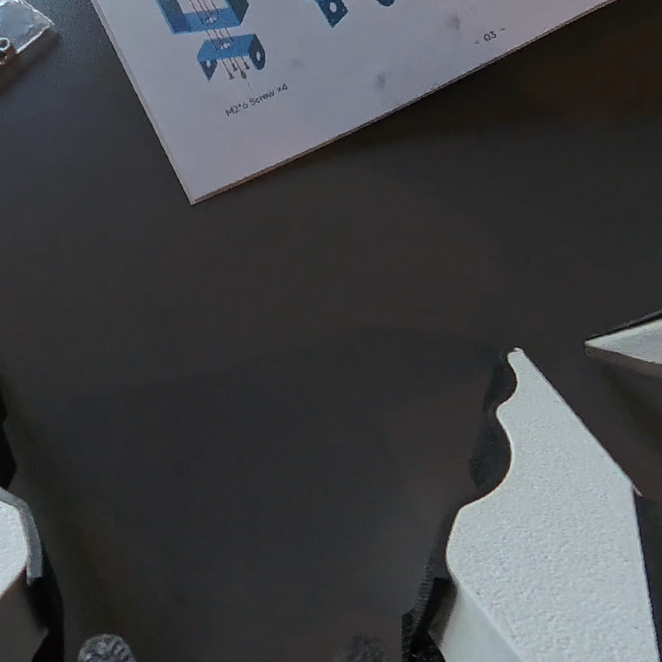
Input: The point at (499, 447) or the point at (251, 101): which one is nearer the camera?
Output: point at (499, 447)
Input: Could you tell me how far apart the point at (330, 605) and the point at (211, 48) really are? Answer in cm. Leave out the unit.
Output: 17.4
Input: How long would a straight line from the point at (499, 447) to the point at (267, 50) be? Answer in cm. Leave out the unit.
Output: 14.4
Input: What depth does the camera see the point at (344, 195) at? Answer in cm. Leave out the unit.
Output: 16.2
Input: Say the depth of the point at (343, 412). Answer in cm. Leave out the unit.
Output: 14.1
